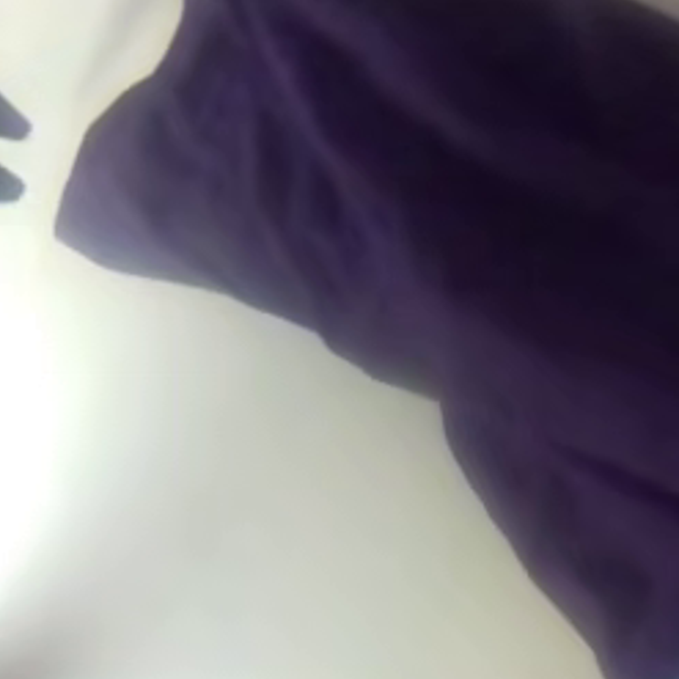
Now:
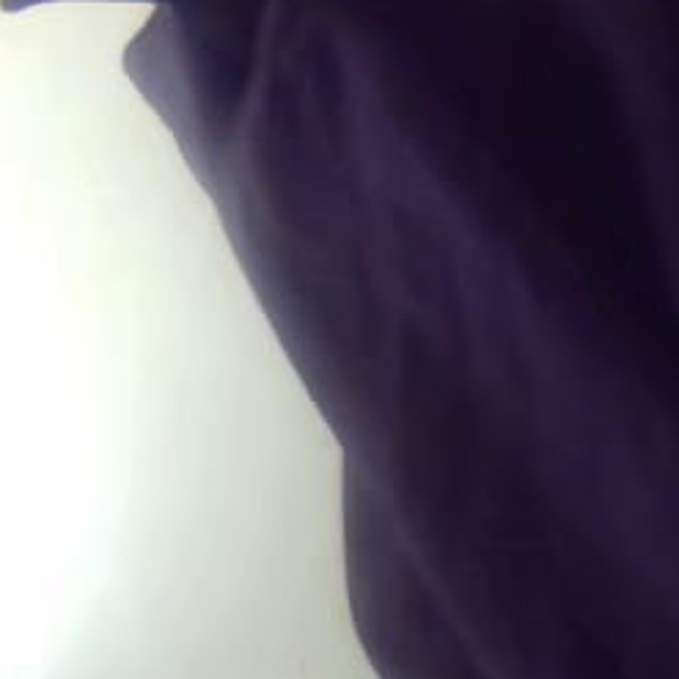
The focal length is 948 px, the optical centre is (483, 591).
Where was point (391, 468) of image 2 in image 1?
[324, 225]
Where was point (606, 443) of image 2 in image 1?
[429, 172]
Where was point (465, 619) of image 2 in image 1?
[376, 282]
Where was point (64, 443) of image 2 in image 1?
[99, 329]
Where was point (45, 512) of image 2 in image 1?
[90, 379]
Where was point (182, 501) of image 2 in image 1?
[194, 326]
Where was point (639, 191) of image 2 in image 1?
[428, 59]
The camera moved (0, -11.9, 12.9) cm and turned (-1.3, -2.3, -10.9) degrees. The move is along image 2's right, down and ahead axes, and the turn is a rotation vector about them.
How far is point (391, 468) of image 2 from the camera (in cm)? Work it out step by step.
Same point in image 1: (324, 225)
Lens distortion: too large to triangulate
Depth ≈ 18.0 cm
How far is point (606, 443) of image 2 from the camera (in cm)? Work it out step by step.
Same point in image 1: (429, 172)
Lens distortion: too large to triangulate
Depth ≈ 15.6 cm
